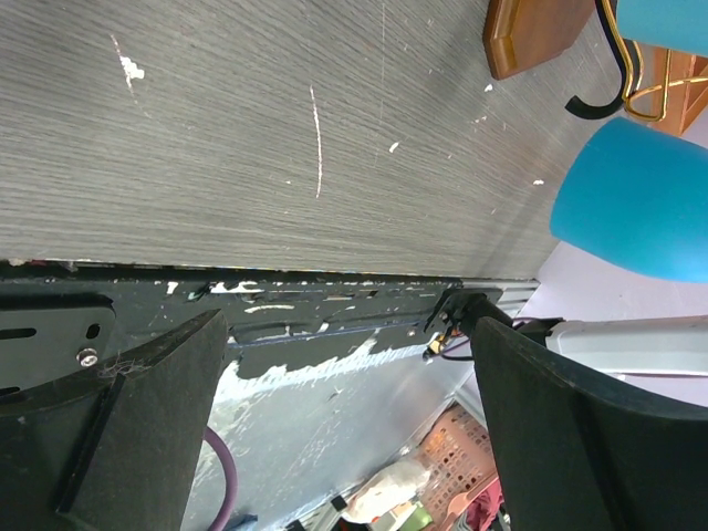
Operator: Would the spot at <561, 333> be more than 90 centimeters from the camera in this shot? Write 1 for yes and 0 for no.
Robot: 0
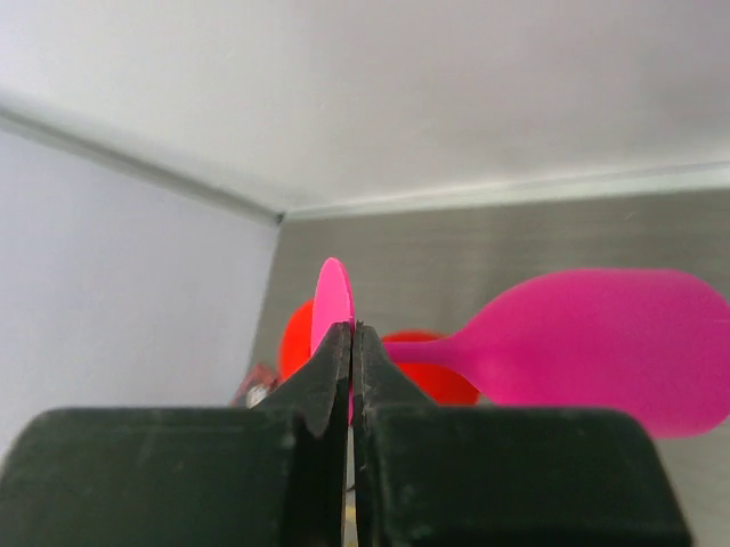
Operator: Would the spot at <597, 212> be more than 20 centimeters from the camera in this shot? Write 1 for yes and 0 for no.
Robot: 1
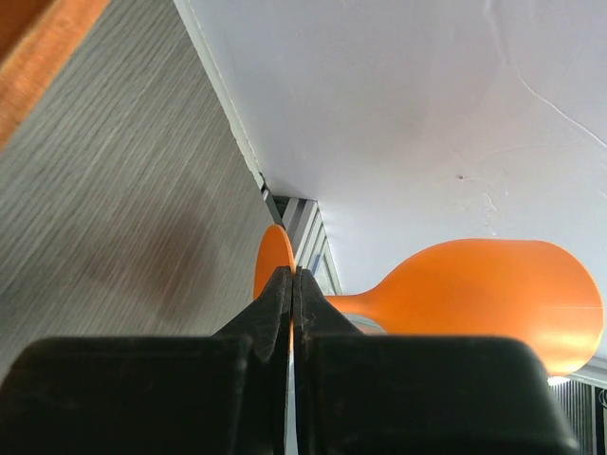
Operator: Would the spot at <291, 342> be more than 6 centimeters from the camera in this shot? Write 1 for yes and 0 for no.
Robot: 1
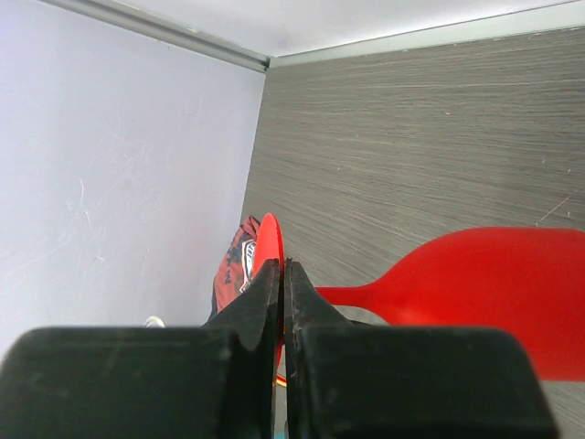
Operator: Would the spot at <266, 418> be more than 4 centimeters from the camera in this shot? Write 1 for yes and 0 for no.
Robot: 1
